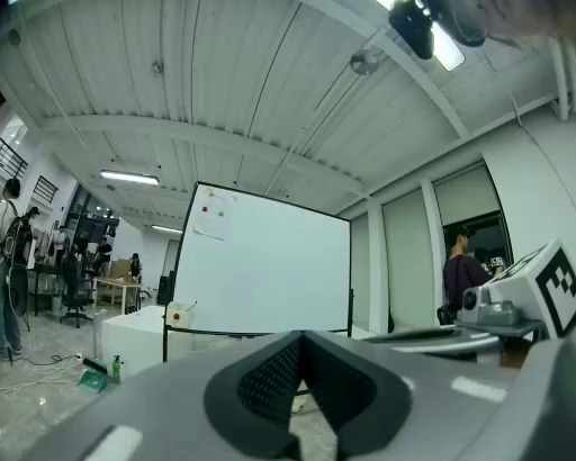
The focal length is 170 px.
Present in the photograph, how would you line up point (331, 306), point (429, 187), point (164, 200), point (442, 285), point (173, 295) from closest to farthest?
point (173, 295) → point (331, 306) → point (442, 285) → point (429, 187) → point (164, 200)

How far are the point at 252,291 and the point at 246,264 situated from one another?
6.31 inches

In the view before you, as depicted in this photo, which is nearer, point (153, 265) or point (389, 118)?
point (389, 118)

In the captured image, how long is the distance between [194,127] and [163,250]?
407.4 centimetres

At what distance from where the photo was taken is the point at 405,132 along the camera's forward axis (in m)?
1.554

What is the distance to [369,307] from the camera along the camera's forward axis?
223.8cm

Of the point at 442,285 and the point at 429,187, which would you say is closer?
the point at 442,285

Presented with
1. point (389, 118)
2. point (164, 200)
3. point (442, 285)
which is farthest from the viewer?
point (164, 200)

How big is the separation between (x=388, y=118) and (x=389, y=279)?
6.783ft

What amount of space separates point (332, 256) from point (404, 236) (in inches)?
61.86

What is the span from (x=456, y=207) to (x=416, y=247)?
713 mm

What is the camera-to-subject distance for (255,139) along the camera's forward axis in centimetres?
205.4

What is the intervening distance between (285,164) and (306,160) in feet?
1.064

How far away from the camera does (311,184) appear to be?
9.111 ft

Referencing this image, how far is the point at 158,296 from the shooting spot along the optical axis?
4443mm

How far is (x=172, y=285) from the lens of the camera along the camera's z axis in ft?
2.606

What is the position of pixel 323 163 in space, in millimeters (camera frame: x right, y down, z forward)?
(488, -960, 2327)

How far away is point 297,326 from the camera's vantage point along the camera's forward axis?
0.951 m

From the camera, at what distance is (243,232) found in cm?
101.8

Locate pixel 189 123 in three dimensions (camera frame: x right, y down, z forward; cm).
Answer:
(-120.1, -132.1, 179.5)

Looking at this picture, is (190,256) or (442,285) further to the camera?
(442,285)

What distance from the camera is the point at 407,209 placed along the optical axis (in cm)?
207.2

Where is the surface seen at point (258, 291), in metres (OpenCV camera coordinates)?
(-0.178, 0.354, 0.943)
